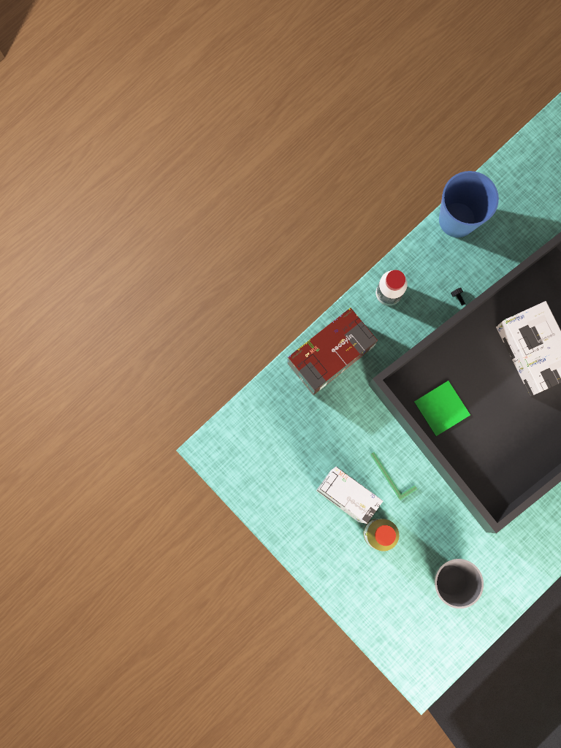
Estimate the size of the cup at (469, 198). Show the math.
Physical size ~ 11.0 cm
Opposite edges: (441, 227), (489, 179)
Size in pixels = sqrt((489 - 441)**2 + (227 - 179)**2) = 68 px
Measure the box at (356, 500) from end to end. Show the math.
Physical size ~ 8.6 cm
Opposite edges: (325, 477), (373, 513)
Size in pixels = sqrt((373 - 325)**2 + (513 - 477)**2) = 60 px
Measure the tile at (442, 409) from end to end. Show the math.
Physical size ~ 6.6 cm
Opposite edges: (431, 390), (452, 425)
Size in pixels = sqrt((452 - 431)**2 + (425 - 390)**2) = 41 px
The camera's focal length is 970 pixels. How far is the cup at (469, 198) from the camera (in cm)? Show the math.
Distance from the camera = focal length * physical size / size in pixels = 970 * 11.0 / 68 = 156.9 cm
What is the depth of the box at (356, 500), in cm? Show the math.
Distance from the camera = focal length * physical size / size in pixels = 970 * 8.6 / 60 = 139.0 cm
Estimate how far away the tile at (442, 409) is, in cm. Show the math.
Distance from the camera = focal length * physical size / size in pixels = 970 * 6.6 / 41 = 156.1 cm
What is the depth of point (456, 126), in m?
2.536
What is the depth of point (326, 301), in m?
2.472
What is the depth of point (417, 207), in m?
2.506
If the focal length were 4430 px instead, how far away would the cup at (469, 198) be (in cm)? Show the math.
Distance from the camera = focal length * physical size / size in pixels = 4430 * 11.0 / 68 = 716.6 cm
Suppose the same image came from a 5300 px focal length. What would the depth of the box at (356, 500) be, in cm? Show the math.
Distance from the camera = focal length * physical size / size in pixels = 5300 * 8.6 / 60 = 759.7 cm
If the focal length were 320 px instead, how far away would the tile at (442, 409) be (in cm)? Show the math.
Distance from the camera = focal length * physical size / size in pixels = 320 * 6.6 / 41 = 51.5 cm
